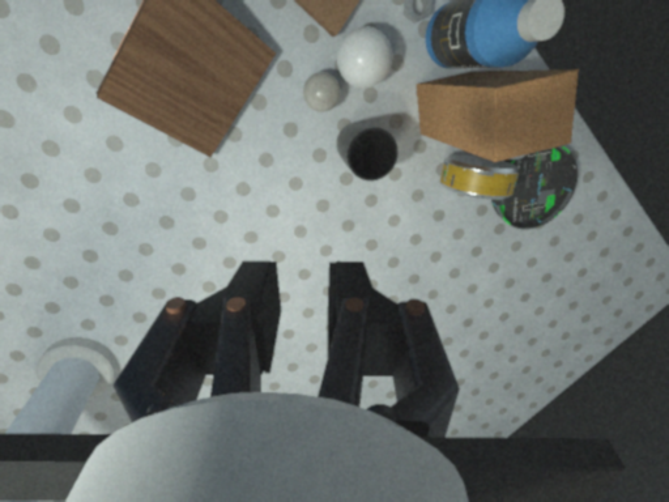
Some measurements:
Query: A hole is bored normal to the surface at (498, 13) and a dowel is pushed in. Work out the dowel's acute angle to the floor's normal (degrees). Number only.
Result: 56
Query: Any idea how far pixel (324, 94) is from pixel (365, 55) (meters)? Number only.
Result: 0.054
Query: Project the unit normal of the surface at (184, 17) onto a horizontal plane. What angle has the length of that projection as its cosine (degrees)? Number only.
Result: 67
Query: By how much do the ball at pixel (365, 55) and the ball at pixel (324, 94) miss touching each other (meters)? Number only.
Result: 0.007
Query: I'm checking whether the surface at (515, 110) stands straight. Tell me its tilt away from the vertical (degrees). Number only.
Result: 90
